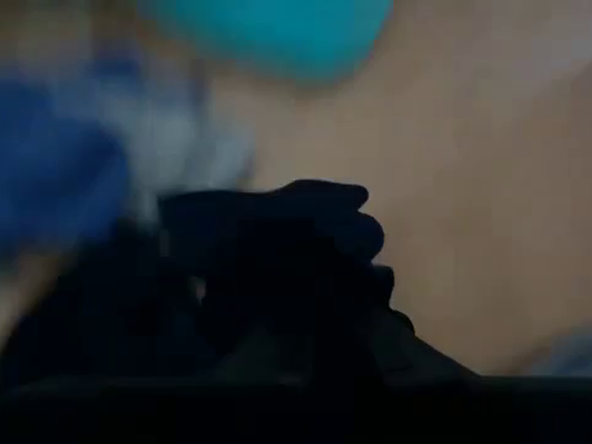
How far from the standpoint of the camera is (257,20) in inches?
8.84

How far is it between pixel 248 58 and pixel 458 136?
0.136m

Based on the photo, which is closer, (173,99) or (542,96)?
(173,99)

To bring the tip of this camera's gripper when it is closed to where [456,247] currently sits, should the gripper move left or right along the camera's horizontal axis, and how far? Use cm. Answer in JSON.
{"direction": "right", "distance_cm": 8.7}

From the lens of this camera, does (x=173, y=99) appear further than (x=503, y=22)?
No

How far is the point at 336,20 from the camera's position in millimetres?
237

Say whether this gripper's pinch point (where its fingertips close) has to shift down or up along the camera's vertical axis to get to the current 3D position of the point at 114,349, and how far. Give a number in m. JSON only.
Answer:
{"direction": "down", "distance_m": 0.034}

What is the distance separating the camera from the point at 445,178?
24.4 centimetres

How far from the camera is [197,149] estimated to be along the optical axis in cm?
20.8

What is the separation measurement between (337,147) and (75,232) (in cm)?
14.9

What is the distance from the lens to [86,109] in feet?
0.626

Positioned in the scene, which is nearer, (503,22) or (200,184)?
(200,184)

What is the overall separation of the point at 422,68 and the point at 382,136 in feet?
0.190

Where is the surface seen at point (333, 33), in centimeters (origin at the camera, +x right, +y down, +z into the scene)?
(2.2, -11.1, 23.7)

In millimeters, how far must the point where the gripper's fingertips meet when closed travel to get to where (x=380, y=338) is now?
40

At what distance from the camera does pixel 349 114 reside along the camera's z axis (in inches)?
9.80

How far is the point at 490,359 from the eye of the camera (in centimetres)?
21.8

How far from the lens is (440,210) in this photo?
0.238m

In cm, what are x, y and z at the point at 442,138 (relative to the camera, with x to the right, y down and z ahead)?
(9.0, -5.1, 25.1)

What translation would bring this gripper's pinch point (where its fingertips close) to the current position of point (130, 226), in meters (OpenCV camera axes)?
(-0.087, -0.017, 0.082)

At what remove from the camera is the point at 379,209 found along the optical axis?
0.770 ft

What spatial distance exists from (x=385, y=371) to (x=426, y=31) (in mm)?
269

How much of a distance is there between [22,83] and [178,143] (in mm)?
80

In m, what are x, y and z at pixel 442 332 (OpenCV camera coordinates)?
(0.079, 0.060, 0.220)

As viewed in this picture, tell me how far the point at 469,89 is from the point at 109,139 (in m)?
0.219
